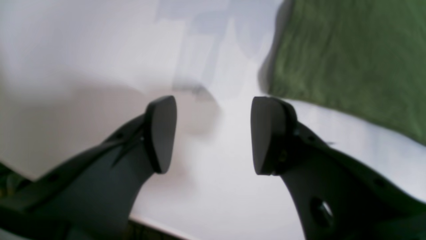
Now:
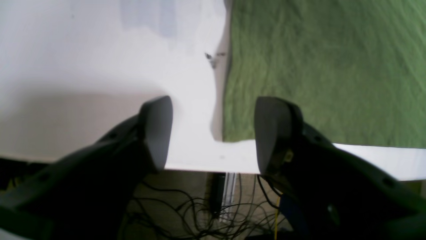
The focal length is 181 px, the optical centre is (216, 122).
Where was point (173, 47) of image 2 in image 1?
hidden
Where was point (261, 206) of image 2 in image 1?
out of view
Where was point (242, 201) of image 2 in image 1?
out of view
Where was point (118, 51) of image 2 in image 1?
[226, 125]
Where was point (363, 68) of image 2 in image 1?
out of view
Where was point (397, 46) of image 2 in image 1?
out of view
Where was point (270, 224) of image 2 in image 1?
out of view
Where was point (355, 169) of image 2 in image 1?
on the gripper
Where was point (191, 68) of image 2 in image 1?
hidden
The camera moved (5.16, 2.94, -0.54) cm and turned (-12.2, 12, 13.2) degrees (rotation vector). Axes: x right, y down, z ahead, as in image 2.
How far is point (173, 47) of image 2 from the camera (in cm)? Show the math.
Match in image 1: hidden, so can't triangulate
Estimated depth ≈ 14.8 cm
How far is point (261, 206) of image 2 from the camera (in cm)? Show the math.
Match in image 1: out of view, so can't triangulate
Estimated depth ≈ 104.0 cm
